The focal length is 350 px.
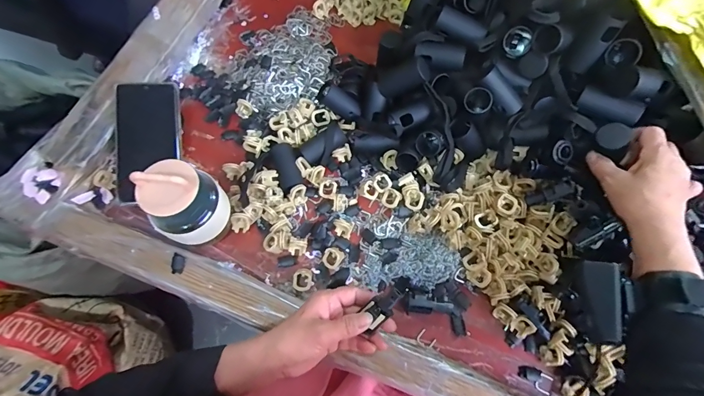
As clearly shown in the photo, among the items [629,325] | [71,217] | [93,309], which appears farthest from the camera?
[93,309]

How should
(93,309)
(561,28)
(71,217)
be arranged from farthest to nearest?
1. (93,309)
2. (71,217)
3. (561,28)

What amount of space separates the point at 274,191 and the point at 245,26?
0.301m

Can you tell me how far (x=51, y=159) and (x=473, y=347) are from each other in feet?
1.862

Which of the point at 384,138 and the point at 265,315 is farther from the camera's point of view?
the point at 384,138

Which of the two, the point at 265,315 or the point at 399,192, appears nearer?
the point at 265,315

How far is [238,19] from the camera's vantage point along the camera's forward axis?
568mm

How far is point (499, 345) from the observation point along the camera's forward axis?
1.343ft

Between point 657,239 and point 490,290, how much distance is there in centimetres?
17.1

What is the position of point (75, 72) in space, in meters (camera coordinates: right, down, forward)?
(-0.516, -0.233, 0.661)

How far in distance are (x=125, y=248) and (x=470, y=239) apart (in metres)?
0.410

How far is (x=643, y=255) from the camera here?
12.12 inches

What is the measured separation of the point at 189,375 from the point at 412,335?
234 mm

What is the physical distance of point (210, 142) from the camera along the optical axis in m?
0.494

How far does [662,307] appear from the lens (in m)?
0.282

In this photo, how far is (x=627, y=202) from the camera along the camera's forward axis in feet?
1.088

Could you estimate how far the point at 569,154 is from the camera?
15.52 inches

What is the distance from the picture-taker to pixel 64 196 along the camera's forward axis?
1.442ft

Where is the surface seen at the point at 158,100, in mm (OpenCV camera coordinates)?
(-259, -130, 475)

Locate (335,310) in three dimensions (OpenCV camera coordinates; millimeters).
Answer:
(-17, 113, 357)

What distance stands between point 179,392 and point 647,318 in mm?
388

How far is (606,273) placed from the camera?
1.038 feet
